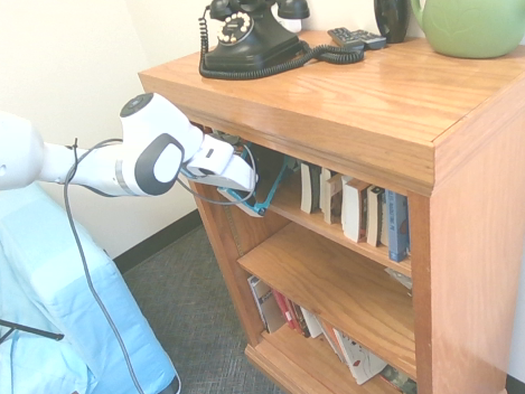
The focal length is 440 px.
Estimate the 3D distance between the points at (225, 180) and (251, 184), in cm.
5.6
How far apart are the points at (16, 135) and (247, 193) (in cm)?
48.0
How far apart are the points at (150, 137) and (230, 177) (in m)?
0.160
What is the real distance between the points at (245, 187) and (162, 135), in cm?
18.5
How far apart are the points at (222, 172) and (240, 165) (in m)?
0.040
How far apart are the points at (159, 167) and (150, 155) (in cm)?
2.5
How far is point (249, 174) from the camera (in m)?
0.856
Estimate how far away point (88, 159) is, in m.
0.761
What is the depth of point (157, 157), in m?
0.725
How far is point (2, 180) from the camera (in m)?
0.550
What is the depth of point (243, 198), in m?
0.961
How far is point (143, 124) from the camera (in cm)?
73.4
